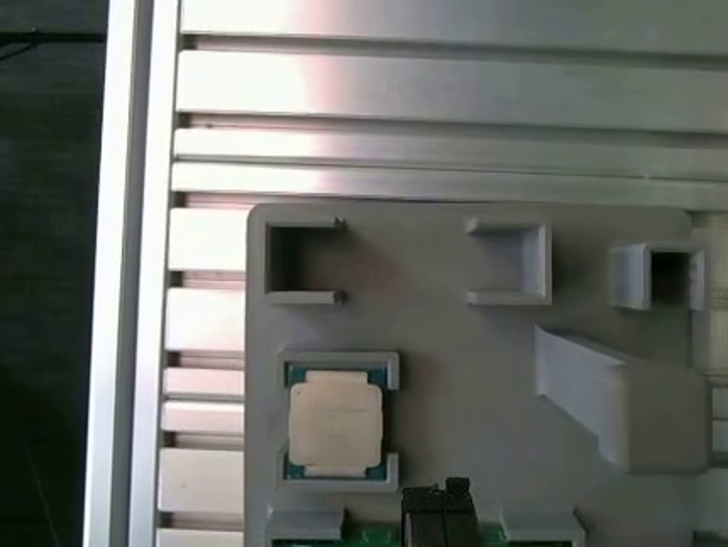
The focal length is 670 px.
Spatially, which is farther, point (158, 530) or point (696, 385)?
point (158, 530)

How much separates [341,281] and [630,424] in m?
0.17

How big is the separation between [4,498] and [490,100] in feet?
4.00

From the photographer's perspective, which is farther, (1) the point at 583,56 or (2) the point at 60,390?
(2) the point at 60,390

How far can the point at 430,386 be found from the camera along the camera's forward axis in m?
0.33

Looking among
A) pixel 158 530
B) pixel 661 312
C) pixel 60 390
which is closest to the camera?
pixel 661 312

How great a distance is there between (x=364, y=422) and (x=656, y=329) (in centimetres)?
14.8

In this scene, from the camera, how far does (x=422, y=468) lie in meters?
0.33

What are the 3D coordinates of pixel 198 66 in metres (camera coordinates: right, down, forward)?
(-0.083, -0.105, 0.340)

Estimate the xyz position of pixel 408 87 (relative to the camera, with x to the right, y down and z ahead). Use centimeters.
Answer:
(2.3, -9.4, 33.4)

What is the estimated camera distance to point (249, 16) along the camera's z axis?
13.33 inches

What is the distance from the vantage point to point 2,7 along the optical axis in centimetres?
123.8

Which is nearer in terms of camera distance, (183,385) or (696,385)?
(696,385)

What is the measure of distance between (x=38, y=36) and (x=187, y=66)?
3.036 ft

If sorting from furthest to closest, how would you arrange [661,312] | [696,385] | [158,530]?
[158,530] > [661,312] > [696,385]

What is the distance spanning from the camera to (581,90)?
329 mm

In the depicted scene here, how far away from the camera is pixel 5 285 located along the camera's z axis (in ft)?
4.01

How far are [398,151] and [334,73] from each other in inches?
2.01

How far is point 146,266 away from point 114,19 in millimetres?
127

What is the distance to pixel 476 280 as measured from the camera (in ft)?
1.07

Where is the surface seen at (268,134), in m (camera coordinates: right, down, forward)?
(-0.048, -0.070, 0.339)

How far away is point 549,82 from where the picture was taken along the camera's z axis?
0.33 m

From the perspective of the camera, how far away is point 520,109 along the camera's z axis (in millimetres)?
331
